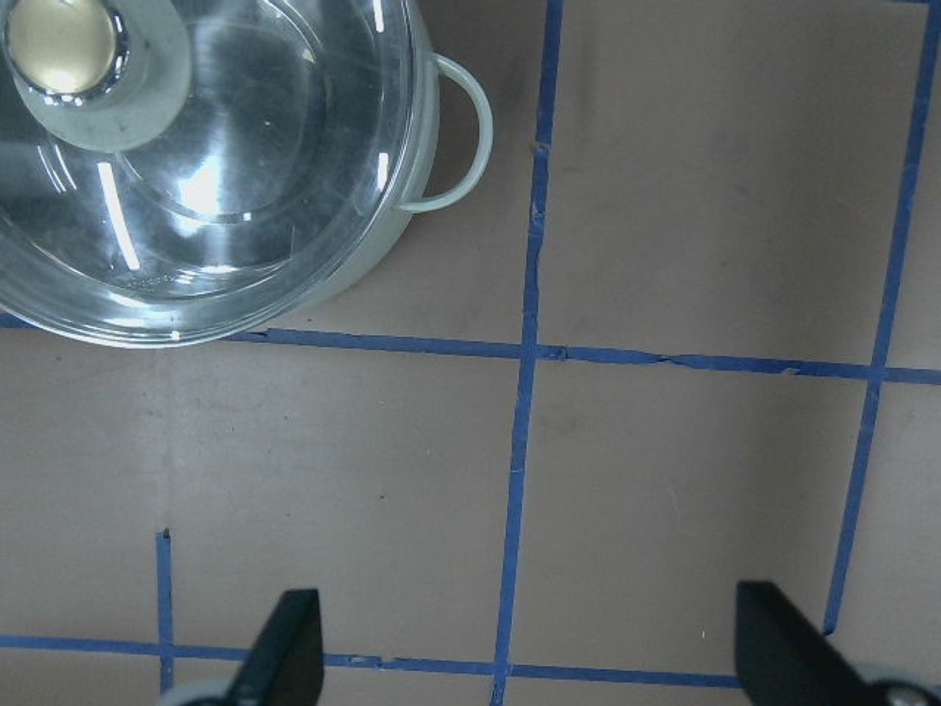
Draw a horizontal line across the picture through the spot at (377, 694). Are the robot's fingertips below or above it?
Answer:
above
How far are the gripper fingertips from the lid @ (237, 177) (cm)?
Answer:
25.9 cm
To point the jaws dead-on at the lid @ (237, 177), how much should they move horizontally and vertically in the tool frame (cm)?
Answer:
left: 12.8 cm and up: 12.4 cm
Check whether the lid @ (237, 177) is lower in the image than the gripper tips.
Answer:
no
